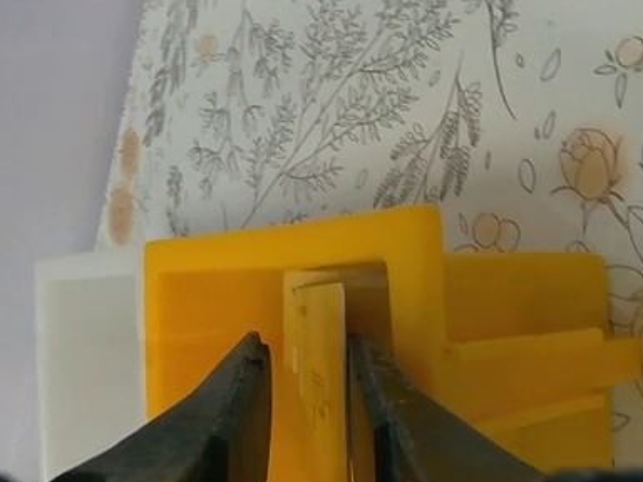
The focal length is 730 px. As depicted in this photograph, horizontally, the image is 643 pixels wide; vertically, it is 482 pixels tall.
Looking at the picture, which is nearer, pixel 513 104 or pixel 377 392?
pixel 377 392

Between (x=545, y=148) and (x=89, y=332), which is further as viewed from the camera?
(x=89, y=332)

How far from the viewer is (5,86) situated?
0.406m

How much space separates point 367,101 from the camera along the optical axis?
0.266 m

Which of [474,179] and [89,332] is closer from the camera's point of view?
[474,179]

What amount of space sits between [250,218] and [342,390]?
7.62 inches

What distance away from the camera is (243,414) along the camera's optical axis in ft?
0.342

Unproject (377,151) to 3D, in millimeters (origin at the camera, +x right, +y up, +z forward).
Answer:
(20, 32, 261)

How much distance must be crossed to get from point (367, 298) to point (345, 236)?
0.013 m

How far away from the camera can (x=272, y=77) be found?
1.033 ft

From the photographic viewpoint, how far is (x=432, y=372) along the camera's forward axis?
13.0cm

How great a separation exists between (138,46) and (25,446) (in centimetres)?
31.8

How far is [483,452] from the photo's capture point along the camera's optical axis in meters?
0.085

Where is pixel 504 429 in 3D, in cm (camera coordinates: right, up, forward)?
(3.7, -3.8, 14.6)

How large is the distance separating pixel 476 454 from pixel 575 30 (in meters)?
0.149

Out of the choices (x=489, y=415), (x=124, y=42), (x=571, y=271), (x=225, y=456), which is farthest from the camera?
(x=124, y=42)

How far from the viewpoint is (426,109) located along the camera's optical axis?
24.2cm

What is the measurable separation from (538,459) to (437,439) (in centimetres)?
7.8

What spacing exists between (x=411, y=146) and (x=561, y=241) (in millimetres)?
68

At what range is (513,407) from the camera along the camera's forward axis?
147 mm

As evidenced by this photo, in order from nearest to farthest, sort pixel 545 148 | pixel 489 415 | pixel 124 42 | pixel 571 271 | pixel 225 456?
pixel 225 456, pixel 489 415, pixel 571 271, pixel 545 148, pixel 124 42

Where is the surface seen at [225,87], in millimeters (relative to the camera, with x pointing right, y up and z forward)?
(-46, 73, 348)

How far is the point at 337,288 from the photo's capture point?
0.146 m
